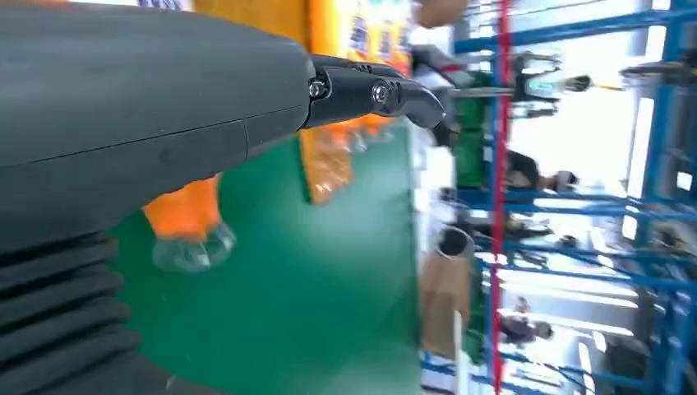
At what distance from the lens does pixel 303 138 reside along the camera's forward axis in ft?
1.55

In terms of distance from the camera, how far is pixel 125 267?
0.28 meters
